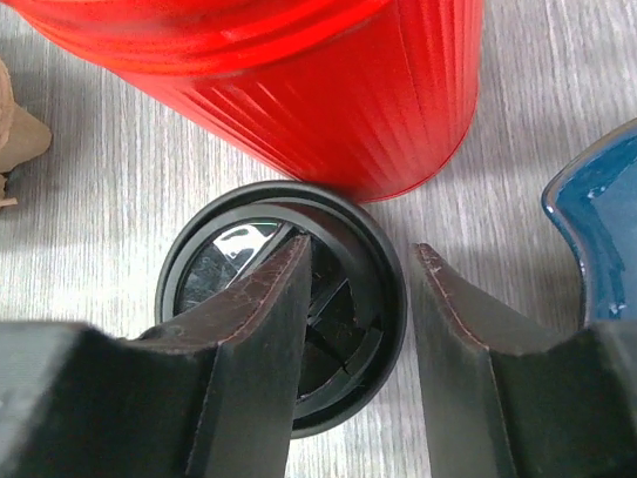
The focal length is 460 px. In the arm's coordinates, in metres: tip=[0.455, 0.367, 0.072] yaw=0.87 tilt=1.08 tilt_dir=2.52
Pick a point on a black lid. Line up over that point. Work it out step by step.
Black lid: at (358, 298)
Spot straight below the gripper: (358, 254)
Error right in the picture ≈ 0.000 m
Error up in the picture ≈ -0.014 m
Picture right, in the arm's axes = (cos(yaw), sin(yaw)) = (cos(0.87), sin(0.87)) = (0.645, 0.764)
Picture up, in the arm's axes = (-sin(yaw), cos(yaw)) = (-0.764, 0.645)
Move = error right × picture right + error up × picture up = 0.000 × (0.645, 0.764) + (-0.014) × (-0.764, 0.645) = (0.011, -0.009) m
New position = tip + move = (0.455, 0.367) + (0.011, -0.009) = (0.466, 0.358) m
Distance to move = √(0.011² + (-0.009)²) = 0.014 m
Lined up before the move (within 0.02 m)? 0.014 < 0.02, so yes
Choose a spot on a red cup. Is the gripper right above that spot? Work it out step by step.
Red cup: at (319, 46)
Spot straight below the gripper: (358, 254)
Error right in the picture ≈ 0.008 m, after correcting for the viewing angle (in raw pixels, the point is left of the landing spot)
Error up in the picture ≈ 0.028 m
Picture right, in the arm's axes = (cos(yaw), sin(yaw)) = (cos(0.87), sin(0.87)) = (0.645, 0.764)
Picture up, in the arm's axes = (-sin(yaw), cos(yaw)) = (-0.764, 0.645)
Move = error right × picture right + error up × picture up = 0.008 × (0.645, 0.764) + 0.028 × (-0.764, 0.645) = (-0.016, 0.024) m
New position = tip + move = (0.455, 0.367) + (-0.016, 0.024) = (0.439, 0.391) m
Distance to move = √((-0.016)² + 0.024²) = 0.029 m
Lined up (within 0.02 m)? 0.029 ≥ 0.02, so no
